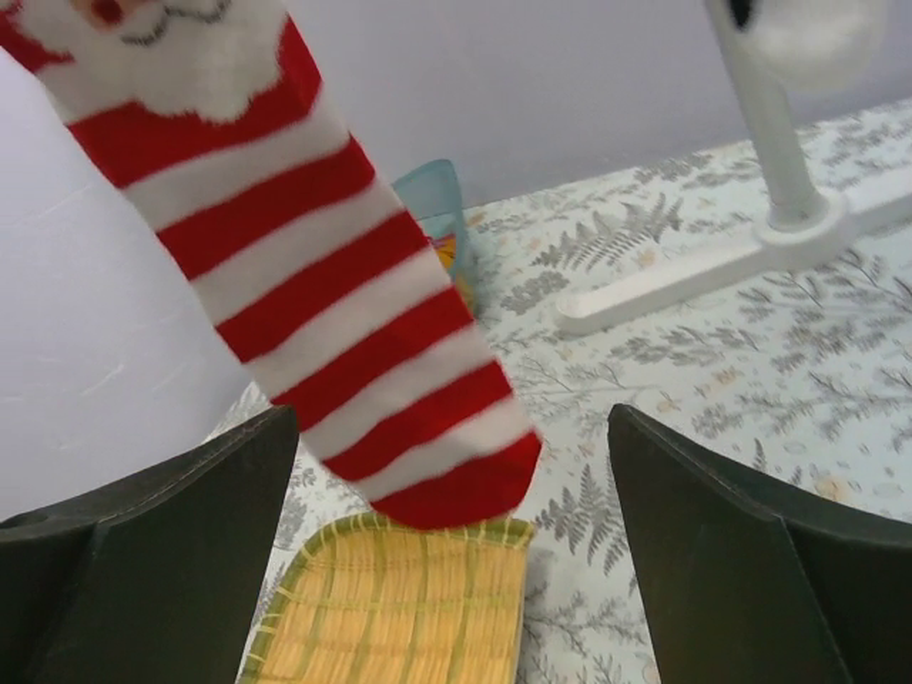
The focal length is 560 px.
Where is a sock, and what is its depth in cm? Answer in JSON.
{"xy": [194, 100], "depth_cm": 15.2}
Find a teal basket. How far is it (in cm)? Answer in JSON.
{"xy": [429, 191], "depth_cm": 78.4}
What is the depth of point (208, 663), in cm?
9.8
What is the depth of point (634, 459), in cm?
12.8
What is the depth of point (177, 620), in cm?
8.7
